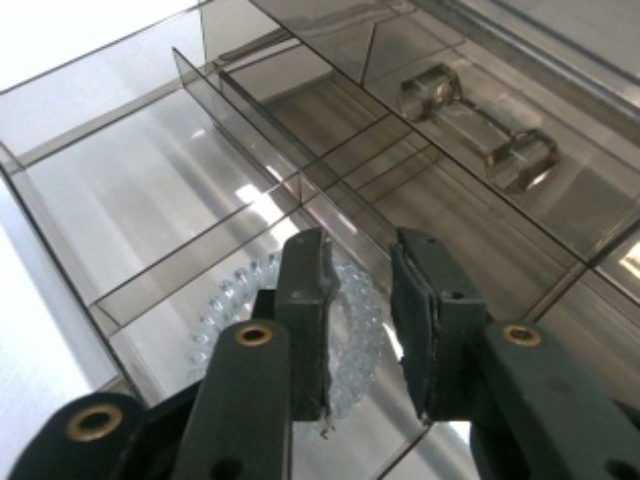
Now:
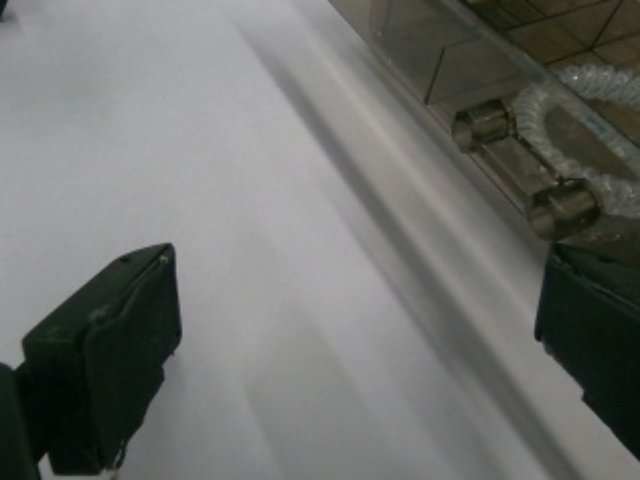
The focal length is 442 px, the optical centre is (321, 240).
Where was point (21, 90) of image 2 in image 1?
out of view
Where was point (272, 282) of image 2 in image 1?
hidden
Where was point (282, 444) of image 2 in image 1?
out of view
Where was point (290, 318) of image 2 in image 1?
hidden
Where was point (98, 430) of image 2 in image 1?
on the gripper
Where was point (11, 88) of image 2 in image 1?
out of view
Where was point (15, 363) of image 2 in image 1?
on the gripper
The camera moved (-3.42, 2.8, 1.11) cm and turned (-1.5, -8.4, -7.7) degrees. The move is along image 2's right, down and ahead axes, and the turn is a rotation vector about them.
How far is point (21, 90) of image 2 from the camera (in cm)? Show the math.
Same point in image 1: out of view, so can't triangulate
Estimated depth ≈ 17.5 cm
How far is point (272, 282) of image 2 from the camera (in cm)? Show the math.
Same point in image 1: hidden, so can't triangulate
Estimated depth ≈ 13.5 cm
